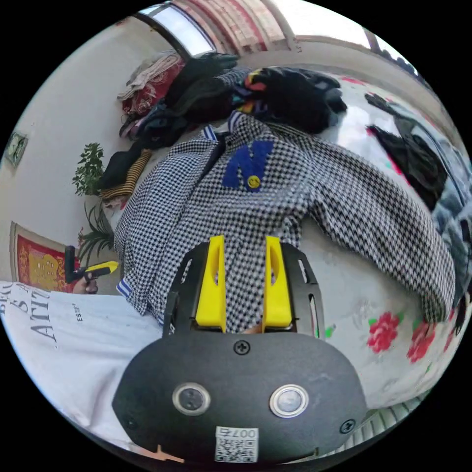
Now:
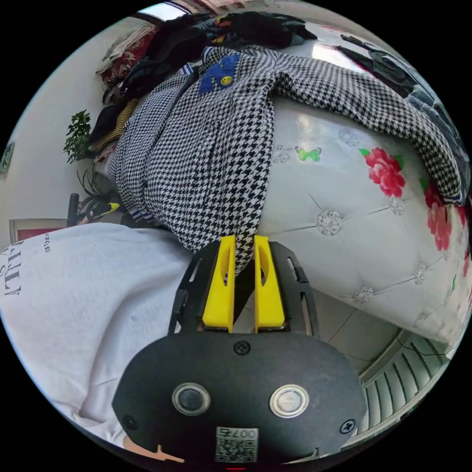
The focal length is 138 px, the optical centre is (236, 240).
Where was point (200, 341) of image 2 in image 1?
on the gripper
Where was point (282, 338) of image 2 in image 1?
on the gripper
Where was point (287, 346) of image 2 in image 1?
on the gripper
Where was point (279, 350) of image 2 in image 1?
on the gripper
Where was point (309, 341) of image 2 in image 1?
on the gripper
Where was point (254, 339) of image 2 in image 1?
on the gripper
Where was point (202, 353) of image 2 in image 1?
on the gripper
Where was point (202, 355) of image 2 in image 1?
on the gripper
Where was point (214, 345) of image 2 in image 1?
on the gripper
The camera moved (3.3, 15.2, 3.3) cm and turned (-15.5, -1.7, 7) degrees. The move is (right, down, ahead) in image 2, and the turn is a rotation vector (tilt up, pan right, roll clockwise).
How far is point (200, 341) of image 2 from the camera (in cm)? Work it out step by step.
Match in image 1: it moves with the camera, so can't triangulate
Depth by eye ~ 4.5 cm
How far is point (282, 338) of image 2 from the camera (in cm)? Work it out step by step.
Match in image 1: it moves with the camera, so can't triangulate
Depth by eye ~ 4.5 cm
